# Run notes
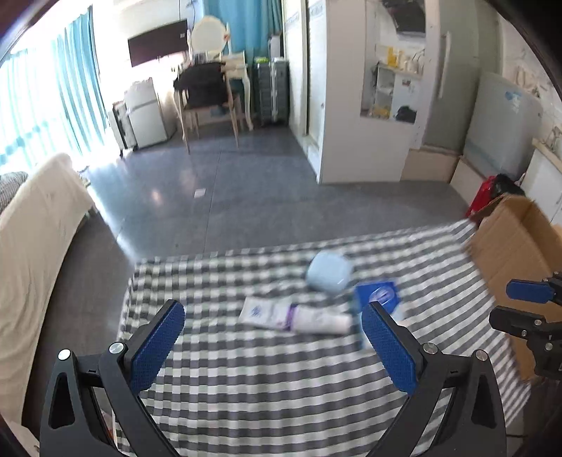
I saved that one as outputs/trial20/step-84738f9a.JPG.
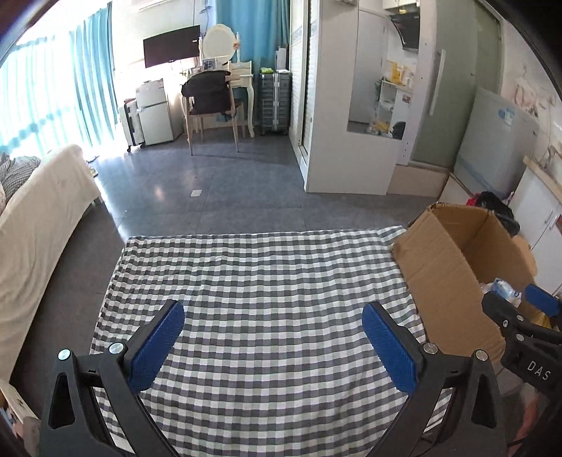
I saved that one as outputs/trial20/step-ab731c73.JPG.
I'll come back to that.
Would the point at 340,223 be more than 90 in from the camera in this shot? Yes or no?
no

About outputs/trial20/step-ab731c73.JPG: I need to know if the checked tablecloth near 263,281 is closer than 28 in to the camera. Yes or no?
yes

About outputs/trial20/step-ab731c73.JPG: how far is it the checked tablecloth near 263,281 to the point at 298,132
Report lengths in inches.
66.8 in

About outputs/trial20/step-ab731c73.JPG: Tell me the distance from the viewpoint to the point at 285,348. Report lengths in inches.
10.1 in

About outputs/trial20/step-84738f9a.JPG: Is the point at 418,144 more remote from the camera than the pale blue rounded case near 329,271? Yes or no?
yes

